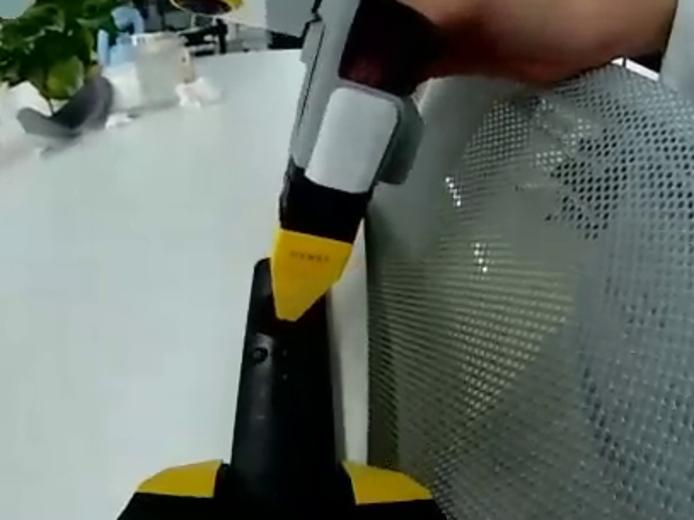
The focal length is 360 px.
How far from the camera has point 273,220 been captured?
0.807 ft

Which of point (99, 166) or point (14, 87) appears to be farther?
point (14, 87)

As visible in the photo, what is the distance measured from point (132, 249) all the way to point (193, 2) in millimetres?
173

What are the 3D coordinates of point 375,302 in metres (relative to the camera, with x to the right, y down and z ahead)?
(0.017, 0.025, 0.210)

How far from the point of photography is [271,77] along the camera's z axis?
0.683 m

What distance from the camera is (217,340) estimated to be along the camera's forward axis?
6.38 inches

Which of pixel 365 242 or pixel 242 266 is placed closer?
pixel 242 266

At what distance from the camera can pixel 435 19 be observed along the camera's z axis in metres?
0.088

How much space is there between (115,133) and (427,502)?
0.551m

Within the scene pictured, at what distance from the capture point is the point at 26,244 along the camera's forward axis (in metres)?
0.211

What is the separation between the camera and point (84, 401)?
0.405ft

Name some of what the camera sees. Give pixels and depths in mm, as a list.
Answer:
- black remote control [273,391]: 117 mm
- potted green plant [40,50]: 345 mm
- white table [31,323]: 152 mm

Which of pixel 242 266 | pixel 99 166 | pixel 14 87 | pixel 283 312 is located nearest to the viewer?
pixel 283 312

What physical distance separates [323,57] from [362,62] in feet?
0.036

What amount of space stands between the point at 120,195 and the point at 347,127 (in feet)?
0.893

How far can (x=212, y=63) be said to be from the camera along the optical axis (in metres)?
0.948

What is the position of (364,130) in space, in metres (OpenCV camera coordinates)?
(0.005, -0.034, 0.092)

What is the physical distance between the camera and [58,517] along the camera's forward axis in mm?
78
